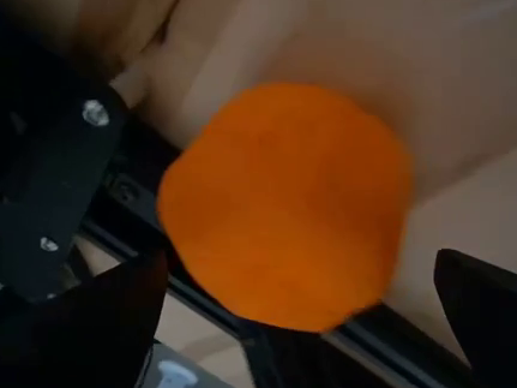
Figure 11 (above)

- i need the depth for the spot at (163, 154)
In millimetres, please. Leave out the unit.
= 165
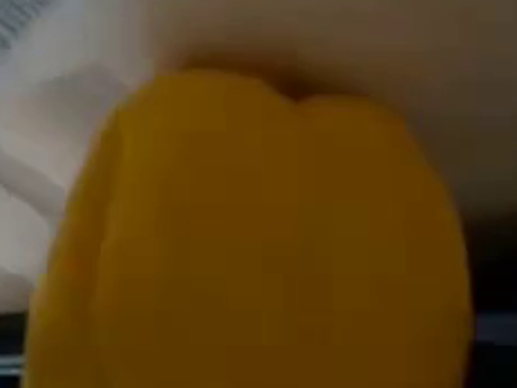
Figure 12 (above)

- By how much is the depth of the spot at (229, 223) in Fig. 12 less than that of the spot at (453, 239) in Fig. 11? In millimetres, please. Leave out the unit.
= 50
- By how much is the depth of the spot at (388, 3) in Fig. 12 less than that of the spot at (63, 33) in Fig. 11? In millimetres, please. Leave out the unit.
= 27
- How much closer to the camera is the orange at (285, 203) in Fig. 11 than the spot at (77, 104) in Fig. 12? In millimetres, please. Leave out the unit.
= 49
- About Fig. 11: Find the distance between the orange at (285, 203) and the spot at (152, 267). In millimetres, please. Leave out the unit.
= 37
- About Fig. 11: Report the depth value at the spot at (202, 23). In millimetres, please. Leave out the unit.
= 127
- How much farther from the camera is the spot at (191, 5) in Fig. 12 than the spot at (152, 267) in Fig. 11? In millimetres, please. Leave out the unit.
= 26
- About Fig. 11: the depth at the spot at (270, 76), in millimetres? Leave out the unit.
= 132
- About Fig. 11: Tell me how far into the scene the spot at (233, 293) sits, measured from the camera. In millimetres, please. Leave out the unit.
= 111
